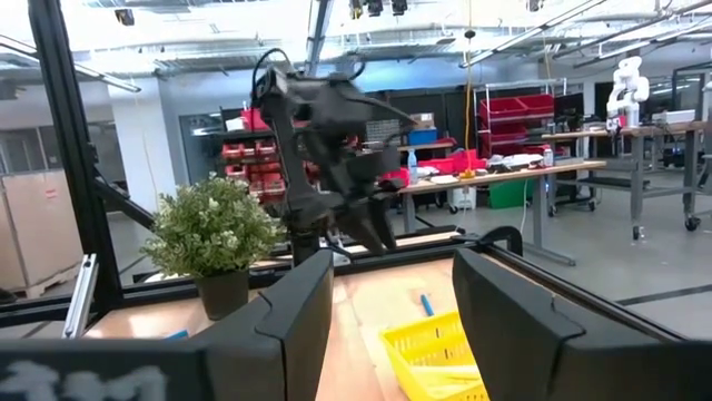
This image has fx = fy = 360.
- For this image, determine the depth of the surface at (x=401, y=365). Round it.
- 0.3 m
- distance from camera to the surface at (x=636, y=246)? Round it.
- 3.0 m
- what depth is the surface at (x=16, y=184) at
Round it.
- 3.1 m
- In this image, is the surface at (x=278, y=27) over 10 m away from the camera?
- No
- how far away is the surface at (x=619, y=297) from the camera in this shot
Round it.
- 2.2 m
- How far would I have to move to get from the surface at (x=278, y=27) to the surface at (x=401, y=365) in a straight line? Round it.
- 4.8 m
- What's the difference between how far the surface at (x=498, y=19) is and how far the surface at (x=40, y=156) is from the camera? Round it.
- 0.6 m
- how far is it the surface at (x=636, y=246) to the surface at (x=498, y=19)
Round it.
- 3.2 m
